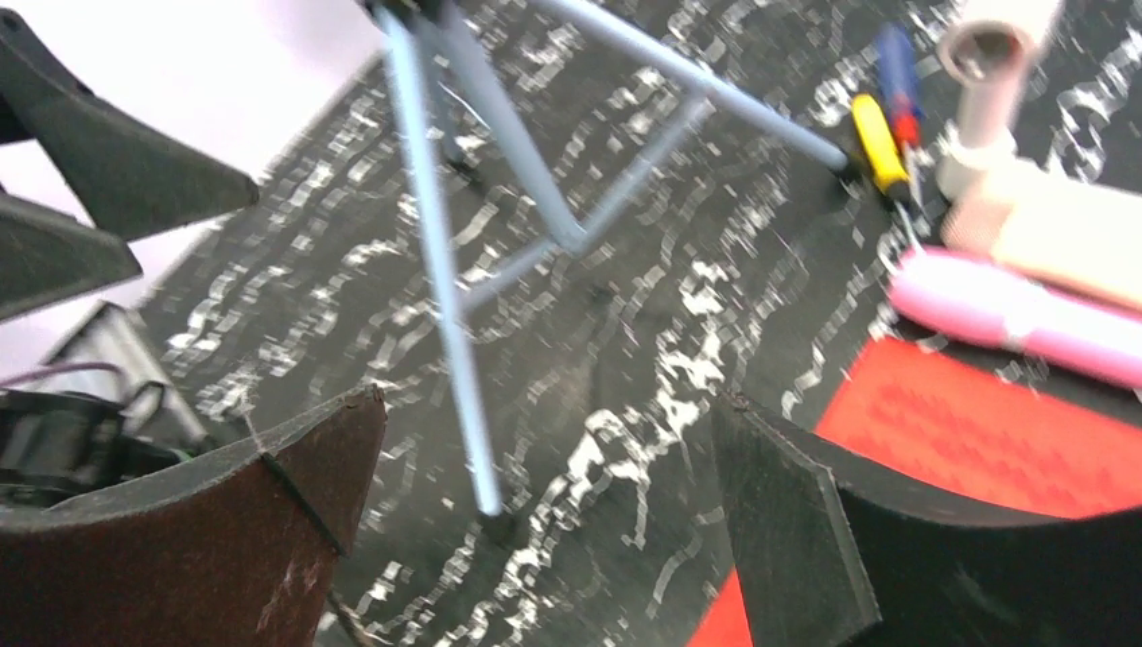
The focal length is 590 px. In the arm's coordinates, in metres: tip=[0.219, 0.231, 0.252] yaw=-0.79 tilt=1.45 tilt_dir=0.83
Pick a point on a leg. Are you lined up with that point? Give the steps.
Leg: pixel (406, 73)
Spot straight below the gripper: (703, 564)
Error right in the image ≈ -0.069 m
Error up in the image ≈ 0.173 m
Image right, in the arm's axes = (cos(yaw), sin(yaw)) = (cos(-0.79), sin(-0.79)) = (0.704, -0.710)
Image up, in the arm's axes = (-sin(yaw), cos(yaw)) = (0.710, 0.704)
Move = error right × image right + error up × image up = -0.069 × (0.704, -0.710) + 0.173 × (0.710, 0.704) = (0.074, 0.171) m
New position = tip + move = (0.219, 0.231) + (0.074, 0.171) = (0.293, 0.402) m
Length of the move = √(0.074² + 0.171²) = 0.186 m
Lined up (within 0.02 m)? 0.186 ≥ 0.02, so no
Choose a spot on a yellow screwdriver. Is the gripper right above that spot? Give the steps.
Yellow screwdriver: pixel (890, 175)
Spot straight below the gripper: (703, 564)
Error right in the image ≈ 0.162 m
Error up in the image ≈ 0.233 m
Image right, in the arm's axes = (cos(yaw), sin(yaw)) = (cos(-0.79), sin(-0.79)) = (0.704, -0.710)
Image up, in the arm's axes = (-sin(yaw), cos(yaw)) = (0.710, 0.704)
Move = error right × image right + error up × image up = 0.162 × (0.704, -0.710) + 0.233 × (0.710, 0.704) = (0.279, 0.049) m
New position = tip + move = (0.219, 0.231) + (0.279, 0.049) = (0.498, 0.280) m
Length of the move = √(0.279² + 0.049²) = 0.283 m
Lined up (within 0.02 m)? 0.283 ≥ 0.02, so no
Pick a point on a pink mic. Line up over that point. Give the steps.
Pink mic: pixel (954, 293)
Spot straight below the gripper: (703, 564)
Error right in the image ≈ 0.163 m
Error up in the image ≈ 0.124 m
Image right, in the arm's axes = (cos(yaw), sin(yaw)) = (cos(-0.79), sin(-0.79)) = (0.704, -0.710)
Image up, in the arm's axes = (-sin(yaw), cos(yaw)) = (0.710, 0.704)
Move = error right × image right + error up × image up = 0.163 × (0.704, -0.710) + 0.124 × (0.710, 0.704) = (0.203, -0.028) m
New position = tip + move = (0.219, 0.231) + (0.203, -0.028) = (0.422, 0.203) m
Length of the move = √(0.203² + (-0.028)²) = 0.205 m
Lined up already (within 0.02 m)? 0.205 ≥ 0.02, so no
